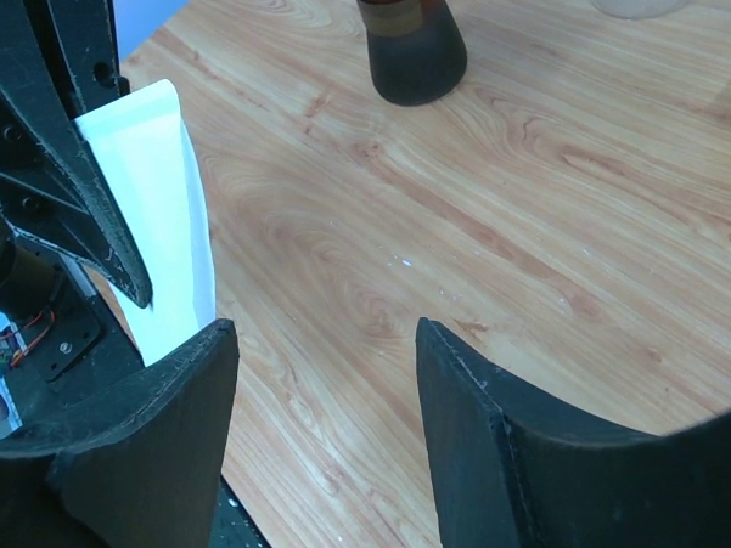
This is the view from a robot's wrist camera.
**Question:** Tell me how far into the scene the point at (488, 535) sits, measured from the camera.
**Answer:** 8.2 cm

**Question:** Estimate how far from the lens the point at (494, 128) is.
**Answer:** 44.8 cm

**Question:** What's the camera's distance to the upright white strip at (162, 212)?
**Answer:** 17.1 cm

**Question:** Depth ordering question: the point at (592, 396) in front of the point at (511, 26) relative to the camera?
**Answer:** yes

**Question:** Would the point at (275, 26) be farther from the viewpoint than the point at (505, 344)?
**Answer:** yes

**Question:** For this image, determine the depth of the point at (309, 416).
**Answer:** 38.0 cm

**Question:** how far apart the upright white strip at (162, 212) and the point at (592, 396)
**Answer:** 28.4 cm

